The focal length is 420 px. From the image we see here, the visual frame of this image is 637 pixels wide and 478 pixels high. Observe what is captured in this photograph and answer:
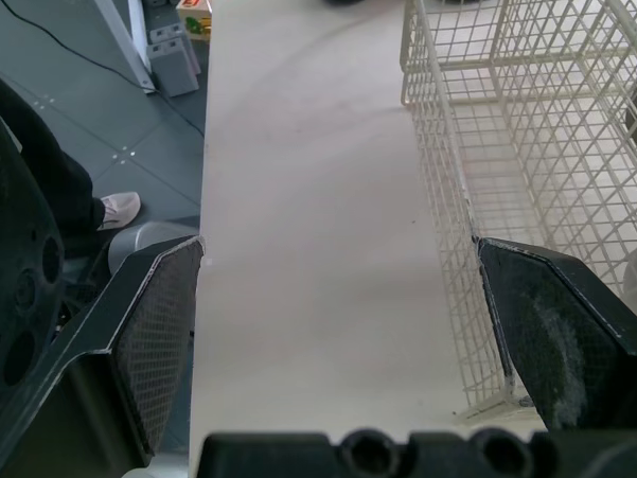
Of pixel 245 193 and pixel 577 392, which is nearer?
pixel 577 392

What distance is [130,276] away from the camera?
7.1cm

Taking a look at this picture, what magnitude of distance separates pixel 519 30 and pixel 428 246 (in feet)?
0.572

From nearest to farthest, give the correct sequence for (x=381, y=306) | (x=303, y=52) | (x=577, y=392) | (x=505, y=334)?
(x=577, y=392) < (x=505, y=334) < (x=381, y=306) < (x=303, y=52)

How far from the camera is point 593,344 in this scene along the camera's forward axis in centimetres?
6.4

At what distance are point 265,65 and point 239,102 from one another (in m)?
0.049

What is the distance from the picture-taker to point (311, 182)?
0.304m

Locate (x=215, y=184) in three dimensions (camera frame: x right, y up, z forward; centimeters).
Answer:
(-7.8, 4.1, 31.3)

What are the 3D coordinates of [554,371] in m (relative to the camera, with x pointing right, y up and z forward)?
(0.042, -0.023, 0.073)

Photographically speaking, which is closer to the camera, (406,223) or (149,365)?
(149,365)

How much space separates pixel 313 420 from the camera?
0.741 feet

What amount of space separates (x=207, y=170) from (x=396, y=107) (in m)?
0.159

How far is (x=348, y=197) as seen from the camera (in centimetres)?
29.4

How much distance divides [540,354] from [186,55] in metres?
1.452

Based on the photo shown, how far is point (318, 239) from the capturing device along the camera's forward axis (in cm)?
28.1

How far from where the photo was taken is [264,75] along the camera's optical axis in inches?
14.46

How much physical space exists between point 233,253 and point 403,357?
0.129 metres

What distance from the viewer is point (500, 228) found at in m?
0.271

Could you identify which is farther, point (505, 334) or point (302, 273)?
point (302, 273)

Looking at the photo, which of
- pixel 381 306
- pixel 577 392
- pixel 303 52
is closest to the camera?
pixel 577 392

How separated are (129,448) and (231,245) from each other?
8.78 inches

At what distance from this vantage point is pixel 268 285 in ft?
0.880

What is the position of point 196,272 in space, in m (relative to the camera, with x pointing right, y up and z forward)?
(-0.029, -0.008, 0.099)
